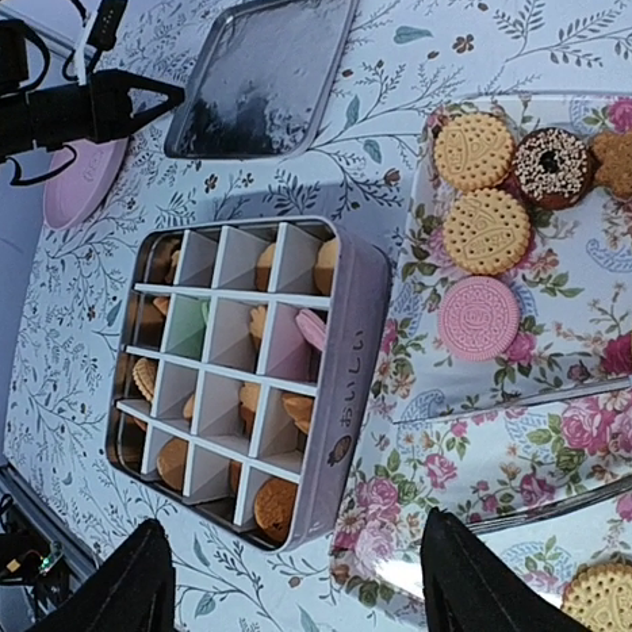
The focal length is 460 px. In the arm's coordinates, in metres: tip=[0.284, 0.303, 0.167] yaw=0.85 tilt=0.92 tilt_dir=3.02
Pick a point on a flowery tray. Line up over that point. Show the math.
Flowery tray: at (560, 337)
Spot straight below the gripper: (477, 471)
Offset right in the picture ≈ 0.049 m
Offset up in the picture ≈ 0.061 m
Picture right, in the arm's axes = (cos(yaw), sin(yaw)) = (cos(0.85), sin(0.85)) = (0.660, 0.751)
Picture up, in the arm's axes = (-sin(yaw), cos(yaw)) = (-0.751, 0.660)
Move = offset right × picture right + offset up × picture up = 0.049 × (0.660, 0.751) + 0.061 × (-0.751, 0.660) = (-0.013, 0.077) m
New position = tip + move = (0.284, 0.303) + (-0.013, 0.077) = (0.271, 0.380) m
Distance to move = √((-0.013)² + 0.077²) = 0.078 m
Lined up before the move (within 0.02 m)? 0.078 ≥ 0.02, so no
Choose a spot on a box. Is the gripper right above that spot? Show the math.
Box: at (353, 345)
Spot straight below the gripper: (477, 471)
Offset right in the picture ≈ -0.054 m
Offset up in the picture ≈ 0.069 m
Picture right, in the arm's axes = (cos(yaw), sin(yaw)) = (cos(0.85), sin(0.85)) = (0.660, 0.751)
Picture up, in the arm's axes = (-sin(yaw), cos(yaw)) = (-0.751, 0.660)
Move = offset right × picture right + offset up × picture up = -0.054 × (0.660, 0.751) + 0.069 × (-0.751, 0.660) = (-0.087, 0.005) m
New position = tip + move = (0.284, 0.303) + (-0.087, 0.005) = (0.197, 0.308) m
Distance to move = √((-0.087)² + 0.005²) = 0.087 m
Lined up (within 0.02 m)? 0.087 ≥ 0.02, so no
